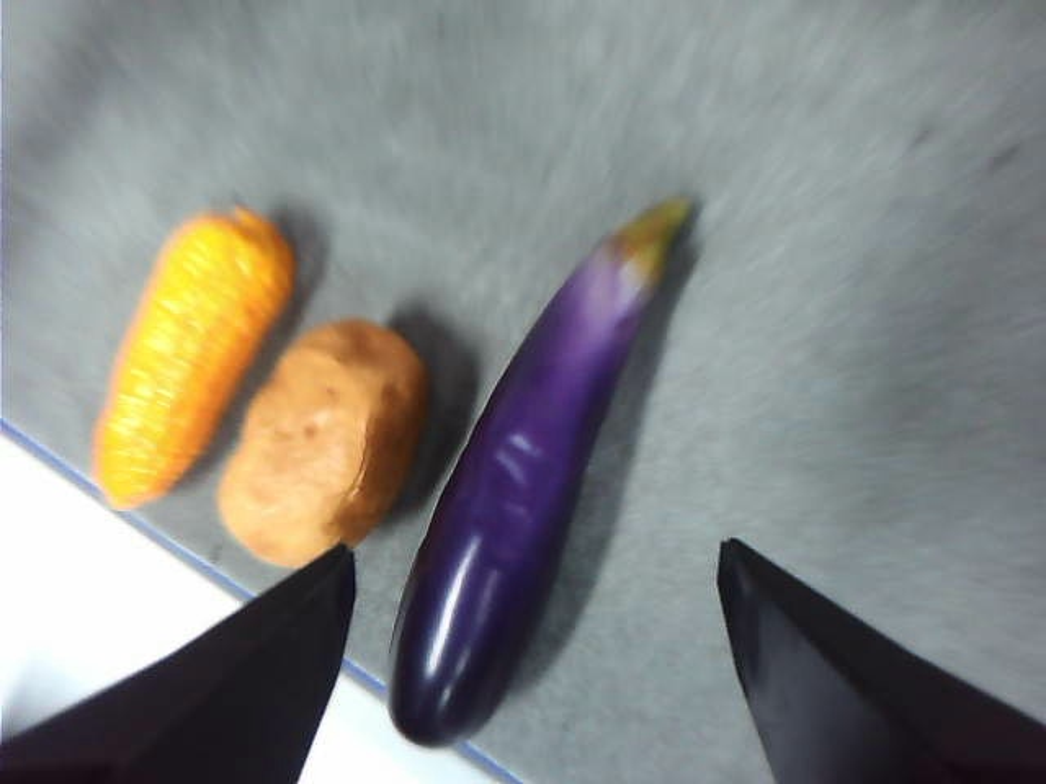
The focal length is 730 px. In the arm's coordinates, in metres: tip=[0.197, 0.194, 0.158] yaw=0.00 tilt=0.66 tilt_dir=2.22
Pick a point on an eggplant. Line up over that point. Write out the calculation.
Eggplant: at (515, 492)
Where the gripper would land: (713, 532)
Gap right in the picture ≈ -0.052 m
Gap up in the picture ≈ 0.013 m
Picture right, in the arm's axes = (cos(yaw), sin(yaw)) = (cos(0.00), sin(0.00)) = (1.000, 0.000)
Picture up, in the arm's axes = (-sin(yaw), cos(yaw)) = (0.000, 1.000)
Move = gap right · picture right + gap up · picture up = -0.052 · (1.000, 0.000) + 0.013 · (0.000, 1.000) = (-0.052, 0.013) m
Goal = tip + move = (0.197, 0.194) + (-0.052, 0.013) = (0.145, 0.207) m
Distance to move = √((-0.052)² + 0.013²) = 0.054 m
Lined up before moving (within 0.02 m)? 0.054 ≥ 0.02, so no
